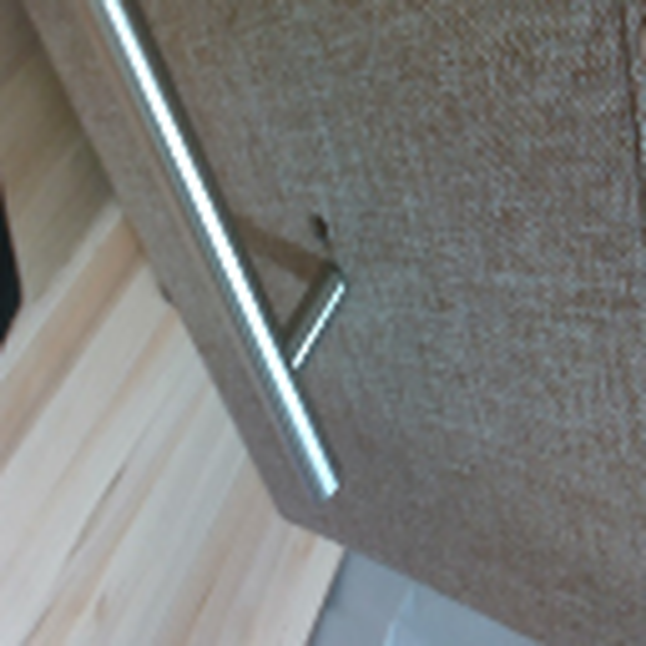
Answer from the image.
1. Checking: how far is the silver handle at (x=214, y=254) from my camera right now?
about 151 millimeters
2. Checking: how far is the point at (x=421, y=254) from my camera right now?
about 157 millimeters
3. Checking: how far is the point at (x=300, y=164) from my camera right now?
about 168 millimeters
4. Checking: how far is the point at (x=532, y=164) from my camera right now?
about 125 millimeters
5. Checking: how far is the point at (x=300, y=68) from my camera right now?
about 151 millimeters
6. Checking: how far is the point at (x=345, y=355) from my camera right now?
about 201 millimeters
